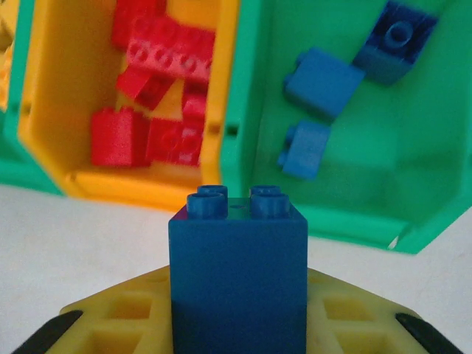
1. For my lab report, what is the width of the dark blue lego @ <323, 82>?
About 3.8cm, judging by the image.
